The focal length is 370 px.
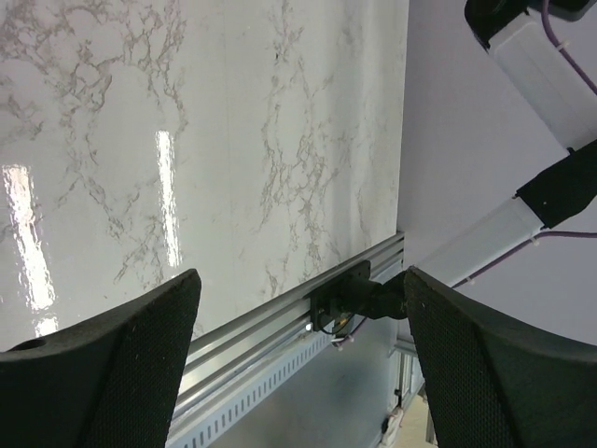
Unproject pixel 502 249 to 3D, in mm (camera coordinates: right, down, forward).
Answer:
(258, 32, 472)

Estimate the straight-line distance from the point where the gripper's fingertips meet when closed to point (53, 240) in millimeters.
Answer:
220

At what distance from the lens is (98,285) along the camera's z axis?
0.985 feet

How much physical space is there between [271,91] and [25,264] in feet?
1.012

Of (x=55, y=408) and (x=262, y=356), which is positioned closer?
(x=55, y=408)

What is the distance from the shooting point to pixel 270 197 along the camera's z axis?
46.6 cm

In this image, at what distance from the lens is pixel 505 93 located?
713 mm

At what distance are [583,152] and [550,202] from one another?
0.063m

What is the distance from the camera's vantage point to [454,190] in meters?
0.805

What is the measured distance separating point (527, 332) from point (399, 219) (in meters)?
0.833

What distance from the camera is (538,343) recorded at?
0.071 meters

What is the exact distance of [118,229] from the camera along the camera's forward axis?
30.9cm

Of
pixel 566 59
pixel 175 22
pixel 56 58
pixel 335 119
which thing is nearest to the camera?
pixel 56 58

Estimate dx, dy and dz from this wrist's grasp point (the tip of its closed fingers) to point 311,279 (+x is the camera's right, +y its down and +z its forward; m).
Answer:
(0.013, 0.066, 0.425)

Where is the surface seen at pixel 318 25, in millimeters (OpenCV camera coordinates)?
(20, -276, 501)

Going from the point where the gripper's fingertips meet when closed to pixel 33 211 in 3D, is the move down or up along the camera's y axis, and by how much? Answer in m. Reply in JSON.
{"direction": "up", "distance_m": 0.028}

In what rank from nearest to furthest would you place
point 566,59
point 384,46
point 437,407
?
point 437,407
point 566,59
point 384,46

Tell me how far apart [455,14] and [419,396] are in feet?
4.049

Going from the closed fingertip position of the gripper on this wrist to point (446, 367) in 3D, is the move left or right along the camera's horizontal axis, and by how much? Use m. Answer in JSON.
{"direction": "right", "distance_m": 0.041}

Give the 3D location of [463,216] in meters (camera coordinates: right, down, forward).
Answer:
(0.353, -0.021, 0.807)

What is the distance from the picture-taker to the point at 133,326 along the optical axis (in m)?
0.090

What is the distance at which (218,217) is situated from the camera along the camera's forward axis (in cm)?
39.9

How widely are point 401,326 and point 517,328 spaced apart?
0.913 meters

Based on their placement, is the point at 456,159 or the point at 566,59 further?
the point at 456,159

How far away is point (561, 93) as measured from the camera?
42.6 cm

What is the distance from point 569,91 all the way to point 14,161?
0.547 metres

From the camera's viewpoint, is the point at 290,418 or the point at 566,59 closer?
the point at 566,59
